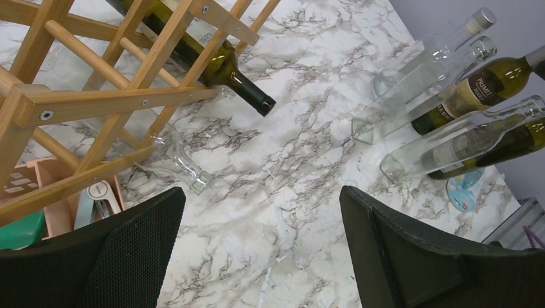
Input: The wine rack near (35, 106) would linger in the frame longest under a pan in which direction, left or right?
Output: left
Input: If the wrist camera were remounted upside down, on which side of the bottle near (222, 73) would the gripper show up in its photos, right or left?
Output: left
